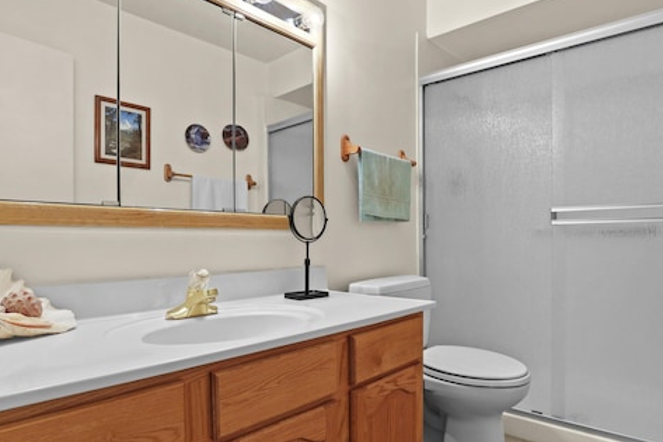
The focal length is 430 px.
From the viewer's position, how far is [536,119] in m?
2.13

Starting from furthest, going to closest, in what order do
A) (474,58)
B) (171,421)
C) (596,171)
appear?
1. (474,58)
2. (596,171)
3. (171,421)

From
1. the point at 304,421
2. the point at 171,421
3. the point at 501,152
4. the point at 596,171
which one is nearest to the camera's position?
the point at 171,421

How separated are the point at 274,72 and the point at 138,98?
57 cm

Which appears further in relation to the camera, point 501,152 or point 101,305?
point 501,152

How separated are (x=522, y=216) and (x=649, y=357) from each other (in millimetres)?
843

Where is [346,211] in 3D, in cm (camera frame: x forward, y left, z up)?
(208, -8, 5)

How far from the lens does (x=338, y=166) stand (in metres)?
2.04

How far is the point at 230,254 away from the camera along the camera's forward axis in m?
1.64

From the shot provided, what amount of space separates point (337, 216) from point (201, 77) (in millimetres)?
810

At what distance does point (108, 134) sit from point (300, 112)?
2.52 ft

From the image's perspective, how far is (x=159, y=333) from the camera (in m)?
1.17

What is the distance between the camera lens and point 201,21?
62.9 inches

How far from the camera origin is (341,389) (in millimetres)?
1197

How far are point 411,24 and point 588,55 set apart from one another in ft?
3.31

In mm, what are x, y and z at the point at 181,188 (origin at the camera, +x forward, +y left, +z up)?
(1523, 498, 106)

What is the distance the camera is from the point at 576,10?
2286mm

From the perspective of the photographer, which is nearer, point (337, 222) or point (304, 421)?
point (304, 421)

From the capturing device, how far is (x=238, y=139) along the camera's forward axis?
1681mm

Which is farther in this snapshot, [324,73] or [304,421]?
[324,73]

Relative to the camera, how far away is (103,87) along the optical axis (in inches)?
53.1

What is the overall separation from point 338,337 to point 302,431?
9.9 inches

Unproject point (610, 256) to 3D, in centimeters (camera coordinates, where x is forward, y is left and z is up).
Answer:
(186, -128, -16)
